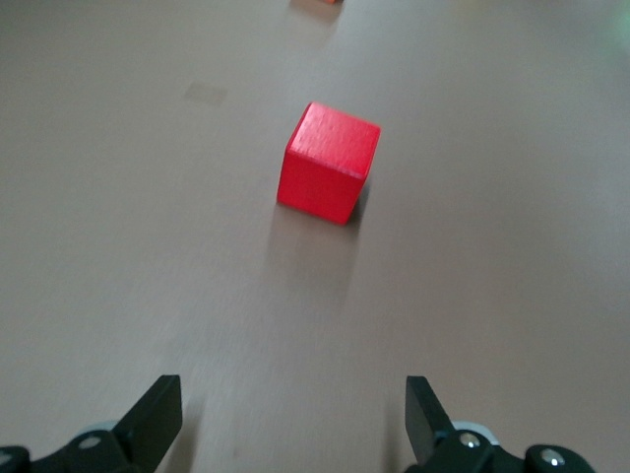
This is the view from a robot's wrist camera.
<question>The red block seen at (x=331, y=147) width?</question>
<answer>1.9 inches</answer>
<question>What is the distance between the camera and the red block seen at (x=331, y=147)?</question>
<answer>8.9 inches</answer>
